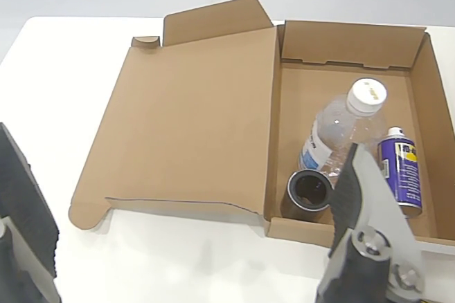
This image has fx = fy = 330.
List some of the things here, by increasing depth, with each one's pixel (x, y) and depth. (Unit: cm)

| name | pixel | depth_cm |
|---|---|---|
| clear plastic bottle | [354, 116] | 31.1 |
| black cylindrical cup | [307, 193] | 37.8 |
| blue spray can | [399, 160] | 39.8 |

